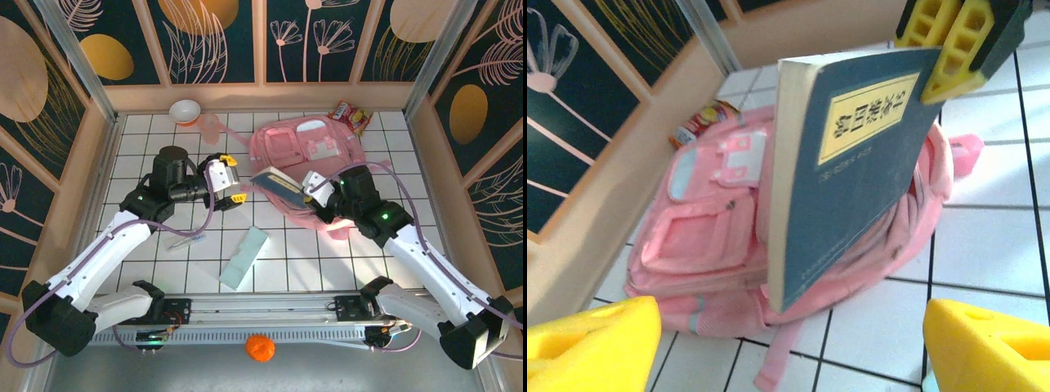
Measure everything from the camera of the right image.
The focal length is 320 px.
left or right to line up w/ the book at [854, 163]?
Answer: right
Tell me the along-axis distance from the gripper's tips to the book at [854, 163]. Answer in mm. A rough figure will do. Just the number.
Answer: 91
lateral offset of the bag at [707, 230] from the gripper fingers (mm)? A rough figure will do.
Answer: left 111
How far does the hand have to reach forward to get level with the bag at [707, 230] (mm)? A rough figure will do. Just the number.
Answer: 302
